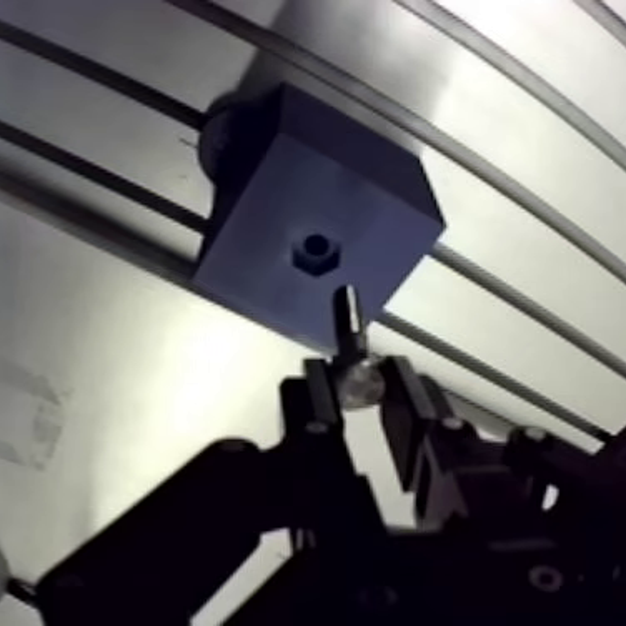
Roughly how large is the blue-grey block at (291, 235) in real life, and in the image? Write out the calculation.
Real size: about 9.6 cm
Edge pixels: (246, 313), (357, 123)
Size in pixels = sqrt((357 - 246)^2 + (313 - 123)^2) = 220 px
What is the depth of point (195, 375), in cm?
37.0
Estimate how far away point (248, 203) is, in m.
0.24
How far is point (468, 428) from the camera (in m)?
0.14
